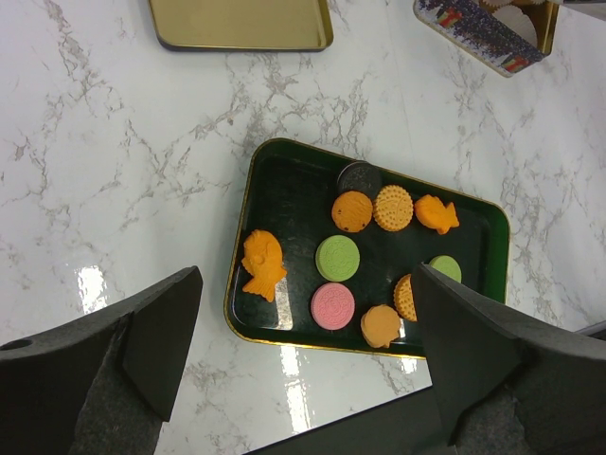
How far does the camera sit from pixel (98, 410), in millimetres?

77 millimetres

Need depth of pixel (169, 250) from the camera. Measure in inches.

12.4 inches

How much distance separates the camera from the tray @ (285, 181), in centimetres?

35.7 centimetres

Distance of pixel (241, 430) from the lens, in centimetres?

32.3 centimetres

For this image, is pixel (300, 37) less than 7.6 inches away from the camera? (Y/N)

N

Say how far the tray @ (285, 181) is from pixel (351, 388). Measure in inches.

8.4 inches

